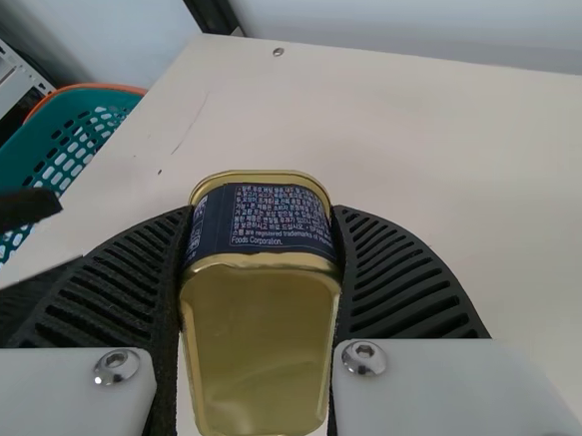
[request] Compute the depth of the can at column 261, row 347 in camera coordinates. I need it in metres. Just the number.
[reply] 0.107
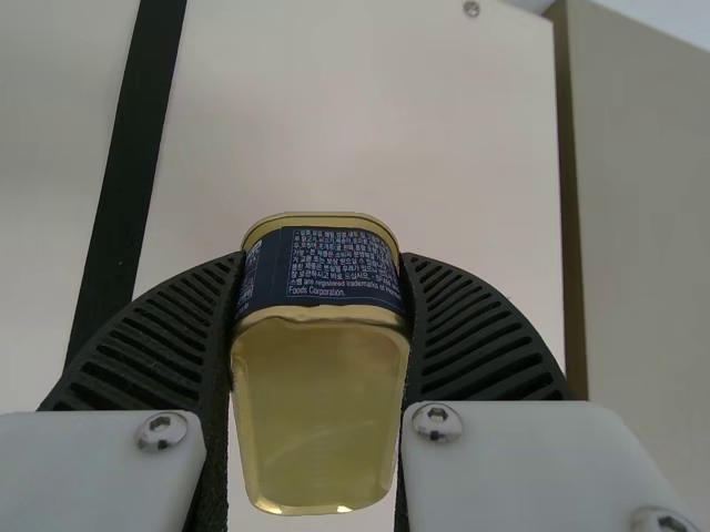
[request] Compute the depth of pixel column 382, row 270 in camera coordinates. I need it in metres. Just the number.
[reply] 0.108
